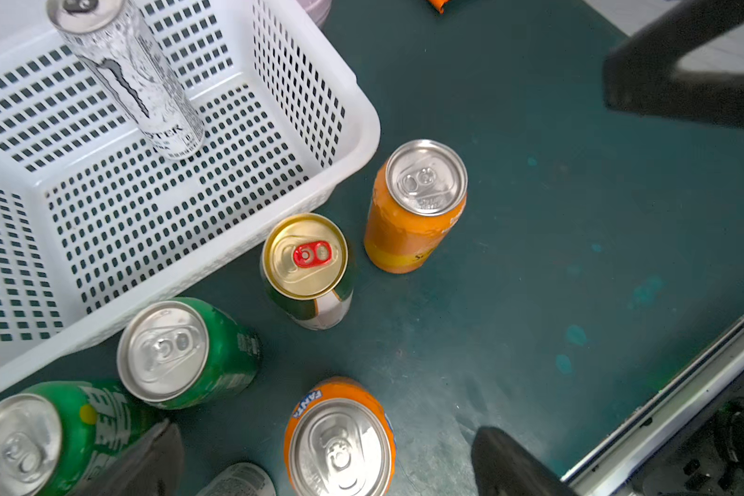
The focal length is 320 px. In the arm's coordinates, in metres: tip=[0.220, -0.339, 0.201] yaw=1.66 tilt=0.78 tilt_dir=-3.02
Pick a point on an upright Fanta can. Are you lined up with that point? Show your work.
Upright Fanta can: pixel (339, 457)
Going straight down, the gripper lands at: (332, 415)
Error right in the image ≈ 0.002 m
Error up in the image ≈ -0.018 m
Image right, in the arm's axes = (cos(yaw), sin(yaw)) = (cos(1.66), sin(1.66)) = (-0.089, 0.996)
Image up, in the arm's axes = (-sin(yaw), cos(yaw)) = (-0.996, -0.089)
Move = error right × image right + error up × image up = 0.002 × (-0.089, 0.996) + (-0.018) × (-0.996, -0.089) = (0.018, 0.004) m
Target = tip + move = (0.220, -0.339) + (0.018, 0.004) = (0.238, -0.335) m
Length of the move = √(0.018² + 0.004²) = 0.018 m
Lined up (within 0.02 m)? 0.018 < 0.02, so yes
